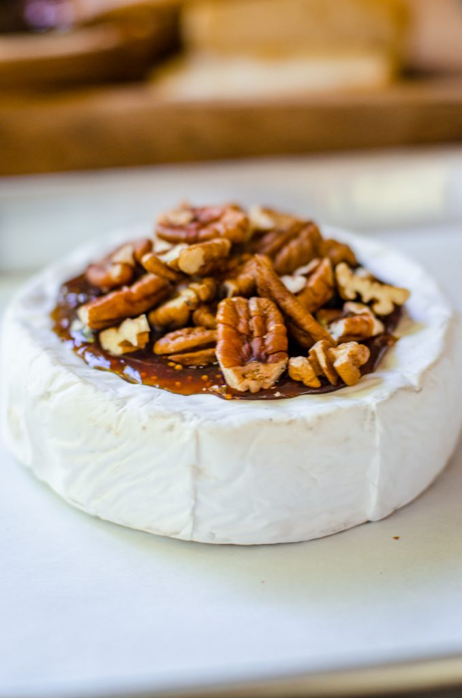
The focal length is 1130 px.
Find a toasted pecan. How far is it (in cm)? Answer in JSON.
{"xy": [251, 343], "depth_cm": 26.6}
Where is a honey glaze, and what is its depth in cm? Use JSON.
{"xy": [174, 372], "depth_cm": 26.8}
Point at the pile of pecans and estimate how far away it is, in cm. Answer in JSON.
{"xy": [240, 298], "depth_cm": 27.6}
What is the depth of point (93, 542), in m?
0.266
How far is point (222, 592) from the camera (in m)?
0.252
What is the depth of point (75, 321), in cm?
29.2
